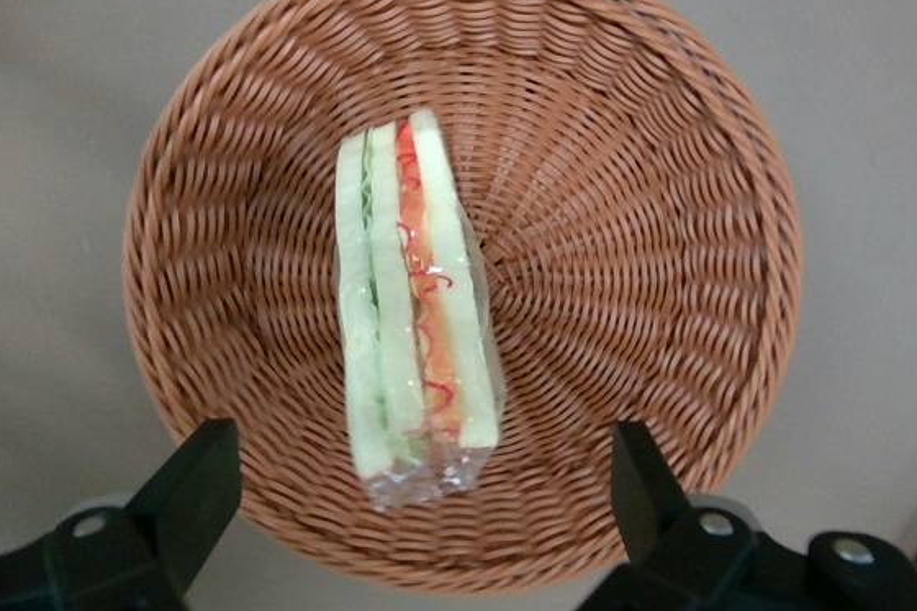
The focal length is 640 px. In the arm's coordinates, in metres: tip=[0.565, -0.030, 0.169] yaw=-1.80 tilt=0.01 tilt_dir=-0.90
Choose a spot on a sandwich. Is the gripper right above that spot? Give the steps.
Sandwich: at (411, 302)
Spot straight below the gripper: (440, 354)
Offset right in the picture ≈ -0.010 m
Offset up in the picture ≈ 0.014 m
Picture right, in the arm's axes = (cos(yaw), sin(yaw)) = (cos(-1.80), sin(-1.80)) = (-0.227, -0.974)
Picture up, in the arm's axes = (-sin(yaw), cos(yaw)) = (0.974, -0.227)
Move = offset right · picture right + offset up · picture up = -0.010 · (-0.227, -0.974) + 0.014 · (0.974, -0.227) = (0.016, 0.007) m
New position = tip + move = (0.565, -0.030) + (0.016, 0.007) = (0.581, -0.023) m
Distance to move = √(0.016² + 0.007²) = 0.017 m
Lined up (within 0.02 m)? 0.017 < 0.02, so yes
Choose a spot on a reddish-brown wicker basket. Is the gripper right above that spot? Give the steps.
Reddish-brown wicker basket: at (637, 236)
Spot straight below the gripper: (440, 354)
Offset right in the picture ≈ 0.092 m
Offset up in the picture ≈ 0.024 m
Picture right, in the arm's axes = (cos(yaw), sin(yaw)) = (cos(-1.80), sin(-1.80)) = (-0.227, -0.974)
Picture up, in the arm's axes = (-sin(yaw), cos(yaw)) = (0.974, -0.227)
Move = offset right · picture right + offset up · picture up = 0.092 · (-0.227, -0.974) + 0.024 · (0.974, -0.227) = (0.002, -0.095) m
New position = tip + move = (0.565, -0.030) + (0.002, -0.095) = (0.567, -0.125) m
Distance to move = √(0.002² + (-0.095)²) = 0.095 m
Lined up (within 0.02 m)? 0.095 ≥ 0.02, so no
